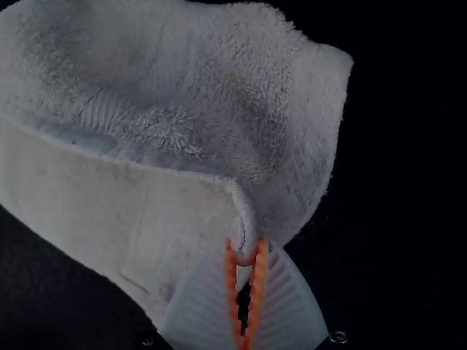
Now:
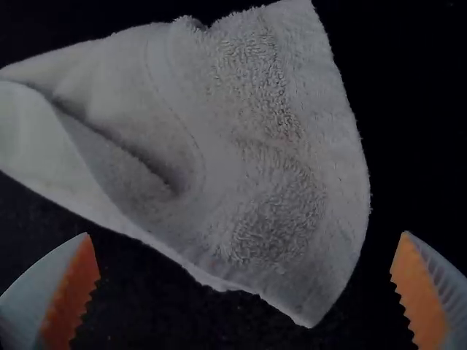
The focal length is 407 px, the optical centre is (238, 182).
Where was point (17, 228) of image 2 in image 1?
out of view
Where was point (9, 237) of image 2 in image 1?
out of view
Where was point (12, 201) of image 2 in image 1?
out of view
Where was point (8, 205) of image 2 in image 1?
out of view
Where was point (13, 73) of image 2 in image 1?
out of view
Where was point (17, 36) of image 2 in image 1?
out of view
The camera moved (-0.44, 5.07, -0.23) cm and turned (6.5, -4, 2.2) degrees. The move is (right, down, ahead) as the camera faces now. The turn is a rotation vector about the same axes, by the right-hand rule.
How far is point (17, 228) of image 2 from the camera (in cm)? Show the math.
Match in image 1: out of view, so can't triangulate
Estimated depth ≈ 31.2 cm
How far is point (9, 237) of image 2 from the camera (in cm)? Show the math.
Match in image 1: out of view, so can't triangulate
Estimated depth ≈ 32.3 cm
